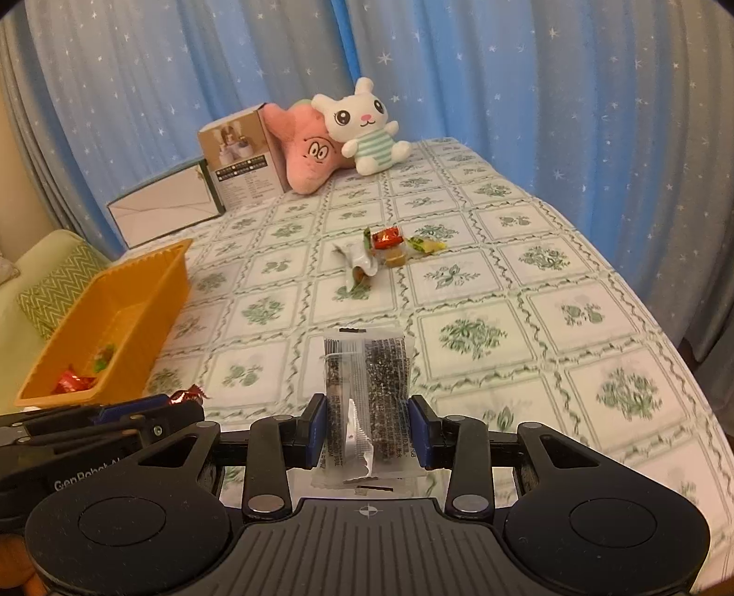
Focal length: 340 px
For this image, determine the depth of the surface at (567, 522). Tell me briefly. That's 1.7 inches.
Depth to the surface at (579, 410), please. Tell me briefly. Maybe 7.7 inches.
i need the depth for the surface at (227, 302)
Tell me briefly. The depth is 15.8 inches.
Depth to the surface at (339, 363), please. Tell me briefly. I'd say 5.9 inches.
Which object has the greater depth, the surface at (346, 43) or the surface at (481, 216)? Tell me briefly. The surface at (346, 43) sits farther back.
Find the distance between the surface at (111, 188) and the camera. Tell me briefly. Approximately 43.2 inches.
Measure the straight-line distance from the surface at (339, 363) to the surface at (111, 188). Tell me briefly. About 58.3 inches apart.
